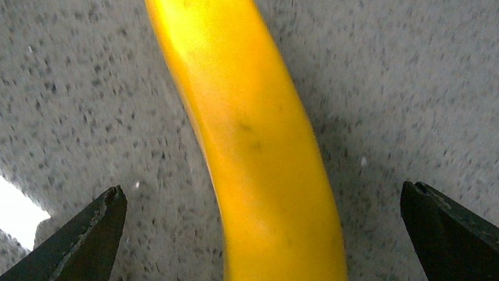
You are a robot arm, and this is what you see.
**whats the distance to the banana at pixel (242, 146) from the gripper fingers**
About 2.1 centimeters.

